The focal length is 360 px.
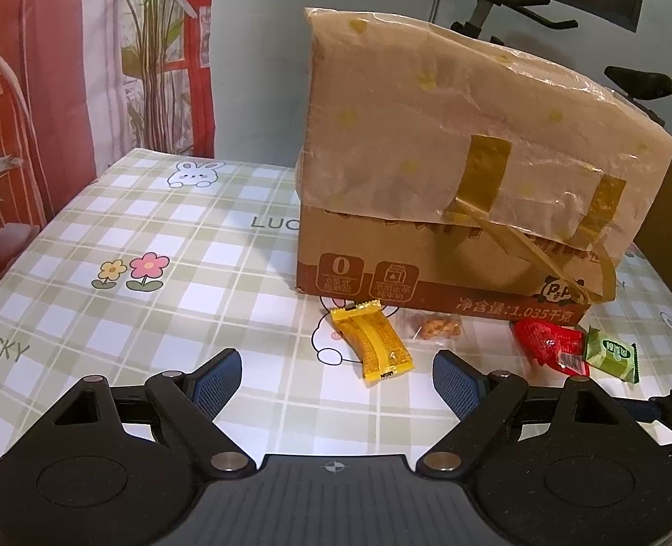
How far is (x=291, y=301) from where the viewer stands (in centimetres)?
30.3

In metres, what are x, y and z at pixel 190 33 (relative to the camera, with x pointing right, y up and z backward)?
(-0.289, 0.475, -0.559)

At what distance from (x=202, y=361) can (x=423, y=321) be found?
0.588 ft

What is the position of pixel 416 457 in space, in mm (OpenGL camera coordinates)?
(53, -121, -211)

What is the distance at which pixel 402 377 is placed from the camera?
25.8 cm

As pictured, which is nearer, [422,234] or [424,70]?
[424,70]

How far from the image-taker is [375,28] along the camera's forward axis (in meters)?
0.166

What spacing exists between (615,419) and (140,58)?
68.6 cm

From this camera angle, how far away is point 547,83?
0.535ft

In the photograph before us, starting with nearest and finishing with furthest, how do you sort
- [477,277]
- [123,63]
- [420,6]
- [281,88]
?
[477,277]
[123,63]
[281,88]
[420,6]

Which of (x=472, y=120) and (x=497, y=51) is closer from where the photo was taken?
(x=497, y=51)

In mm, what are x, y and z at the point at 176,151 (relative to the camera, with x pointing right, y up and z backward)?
(-328, 249, -664)

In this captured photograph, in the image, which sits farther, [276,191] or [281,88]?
[281,88]

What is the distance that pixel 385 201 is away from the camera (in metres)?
0.237

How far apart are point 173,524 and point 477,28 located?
140.8cm

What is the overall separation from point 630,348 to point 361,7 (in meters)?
1.384

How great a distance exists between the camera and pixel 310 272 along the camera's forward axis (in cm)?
28.9

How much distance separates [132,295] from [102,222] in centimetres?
13.8

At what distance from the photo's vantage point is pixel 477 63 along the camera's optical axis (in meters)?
0.165

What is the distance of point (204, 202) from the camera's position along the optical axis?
399 millimetres

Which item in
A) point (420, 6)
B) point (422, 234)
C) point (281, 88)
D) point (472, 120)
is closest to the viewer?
point (472, 120)

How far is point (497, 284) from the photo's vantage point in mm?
279

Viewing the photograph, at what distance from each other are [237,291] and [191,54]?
578mm
